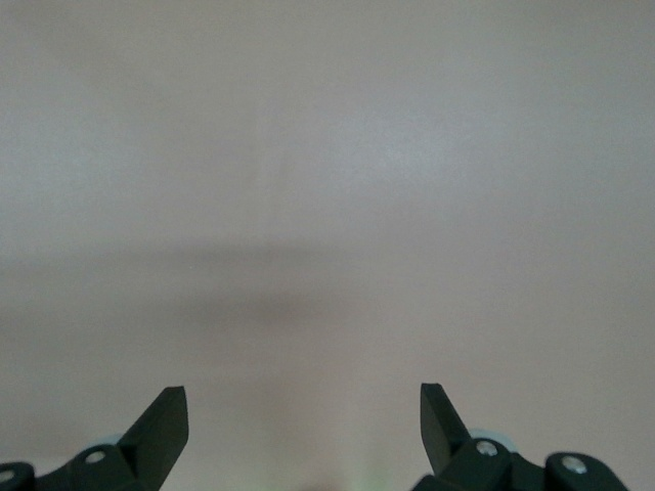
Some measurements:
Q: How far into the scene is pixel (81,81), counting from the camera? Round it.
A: 24 inches
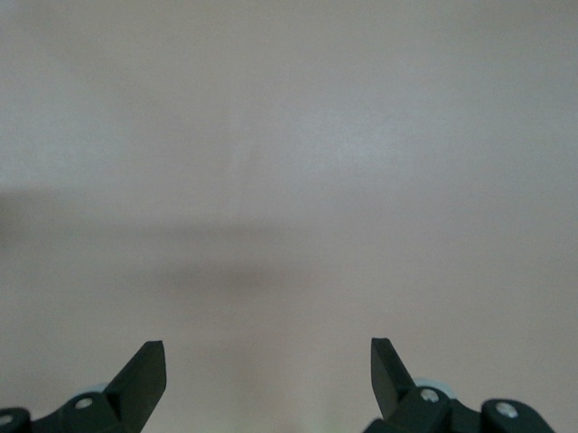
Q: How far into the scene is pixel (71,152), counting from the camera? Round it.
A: 25 inches
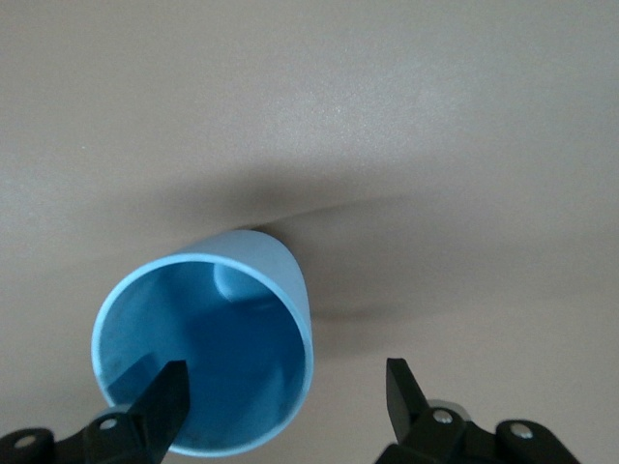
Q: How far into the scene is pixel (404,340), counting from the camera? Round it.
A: 10 inches
